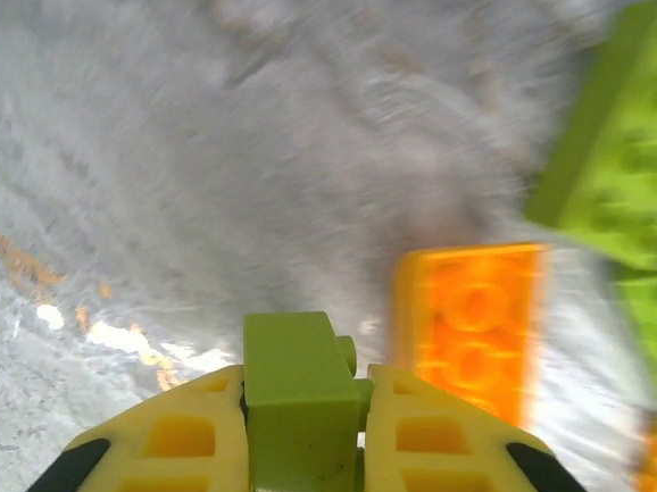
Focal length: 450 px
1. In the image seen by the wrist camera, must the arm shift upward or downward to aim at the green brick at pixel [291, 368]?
up
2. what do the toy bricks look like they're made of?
they look like they're made of plastic.
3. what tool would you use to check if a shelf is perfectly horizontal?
a spirit level
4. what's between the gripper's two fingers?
a toy brick is held between the two fingers.
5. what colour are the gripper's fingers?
they're yellow, with some black near the outer edges.
